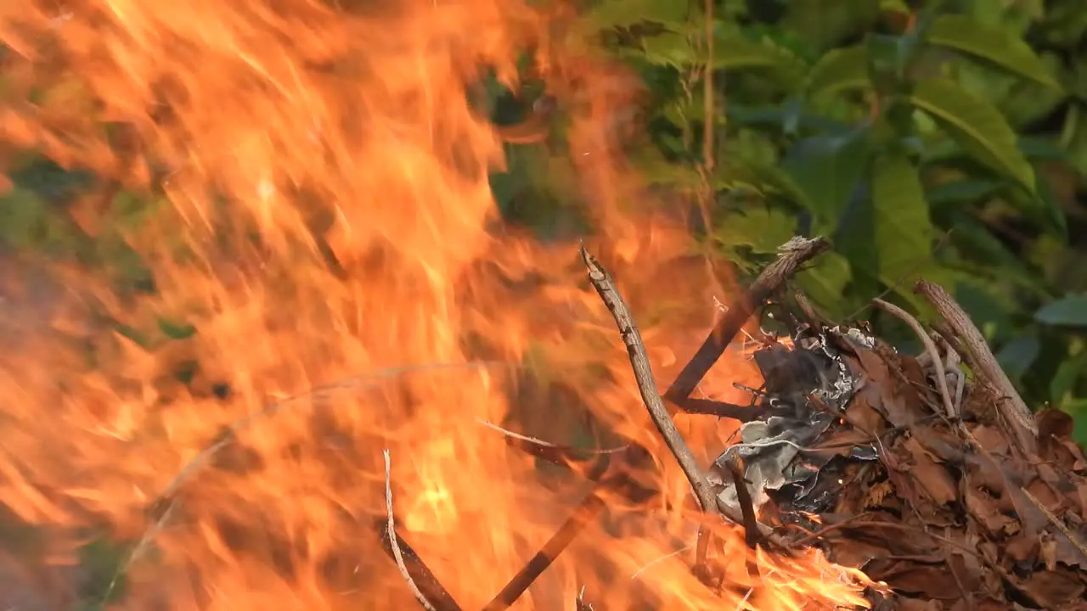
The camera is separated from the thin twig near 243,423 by one thousand one hundred twenty-one millimetres.
